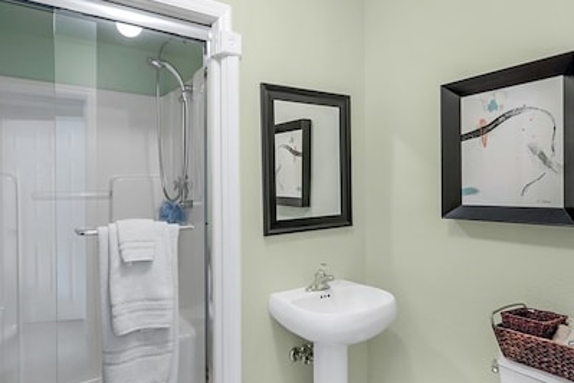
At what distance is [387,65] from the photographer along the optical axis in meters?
2.16

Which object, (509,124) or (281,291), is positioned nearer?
(509,124)

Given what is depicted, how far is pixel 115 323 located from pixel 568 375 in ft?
5.26

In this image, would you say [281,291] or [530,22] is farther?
[281,291]

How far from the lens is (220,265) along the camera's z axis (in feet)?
5.89

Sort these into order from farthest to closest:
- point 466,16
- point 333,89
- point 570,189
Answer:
point 333,89 → point 466,16 → point 570,189

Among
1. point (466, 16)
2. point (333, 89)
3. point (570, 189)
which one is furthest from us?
point (333, 89)

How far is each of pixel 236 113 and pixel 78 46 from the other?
685 mm

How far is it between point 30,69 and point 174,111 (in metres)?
0.57

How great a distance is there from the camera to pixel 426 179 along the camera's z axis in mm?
1972

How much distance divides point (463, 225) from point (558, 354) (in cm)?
66

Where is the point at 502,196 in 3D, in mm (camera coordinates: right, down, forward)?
(869, 20, 1650)

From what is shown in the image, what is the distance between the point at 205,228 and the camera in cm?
183

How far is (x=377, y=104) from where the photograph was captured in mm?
2220

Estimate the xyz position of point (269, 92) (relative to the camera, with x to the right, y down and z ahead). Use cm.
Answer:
(-8, -47, 190)

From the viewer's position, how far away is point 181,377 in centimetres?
180

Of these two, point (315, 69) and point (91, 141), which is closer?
point (91, 141)

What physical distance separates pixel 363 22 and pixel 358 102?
0.46 meters

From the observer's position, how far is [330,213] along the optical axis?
2.14 meters

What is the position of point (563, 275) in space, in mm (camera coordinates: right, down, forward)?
(1011, 308, 1507)

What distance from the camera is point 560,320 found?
1.44 m

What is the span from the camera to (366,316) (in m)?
1.69

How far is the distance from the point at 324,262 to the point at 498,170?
36.5 inches
